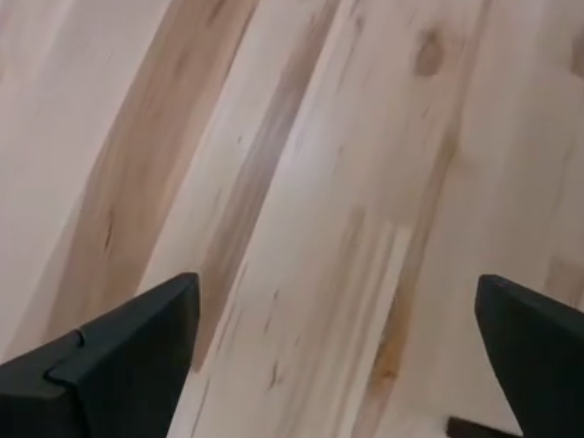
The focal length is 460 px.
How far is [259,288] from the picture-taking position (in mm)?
248

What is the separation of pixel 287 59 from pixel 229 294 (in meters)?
0.139

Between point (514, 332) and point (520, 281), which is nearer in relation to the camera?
point (514, 332)

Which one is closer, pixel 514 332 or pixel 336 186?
pixel 514 332

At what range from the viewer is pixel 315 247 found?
0.844 ft

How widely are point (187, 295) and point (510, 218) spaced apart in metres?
0.250

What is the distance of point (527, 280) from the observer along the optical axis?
28.2cm

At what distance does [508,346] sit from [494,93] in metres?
0.247

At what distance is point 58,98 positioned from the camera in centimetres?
23.9

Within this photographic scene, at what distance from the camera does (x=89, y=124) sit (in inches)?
9.49

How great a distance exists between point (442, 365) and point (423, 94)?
0.544 ft

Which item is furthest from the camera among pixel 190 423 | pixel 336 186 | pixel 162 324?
pixel 336 186

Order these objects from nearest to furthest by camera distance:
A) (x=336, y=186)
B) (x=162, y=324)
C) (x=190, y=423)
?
(x=162, y=324) → (x=190, y=423) → (x=336, y=186)

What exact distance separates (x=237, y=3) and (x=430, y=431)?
10.73 inches

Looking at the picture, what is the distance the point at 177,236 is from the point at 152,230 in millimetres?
13

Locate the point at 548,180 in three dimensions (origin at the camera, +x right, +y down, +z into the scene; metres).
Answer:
(0.170, -0.026, 0.294)

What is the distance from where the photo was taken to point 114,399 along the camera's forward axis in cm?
6.8

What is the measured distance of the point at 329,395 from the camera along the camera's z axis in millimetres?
249

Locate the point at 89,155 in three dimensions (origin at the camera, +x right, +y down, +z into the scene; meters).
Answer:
(-0.105, -0.033, 0.239)

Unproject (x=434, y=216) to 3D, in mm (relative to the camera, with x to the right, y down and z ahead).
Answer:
(87, -1, 275)

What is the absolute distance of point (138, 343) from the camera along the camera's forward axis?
2.94 inches

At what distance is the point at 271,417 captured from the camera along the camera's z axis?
0.241 meters

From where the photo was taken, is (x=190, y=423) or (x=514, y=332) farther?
(x=190, y=423)
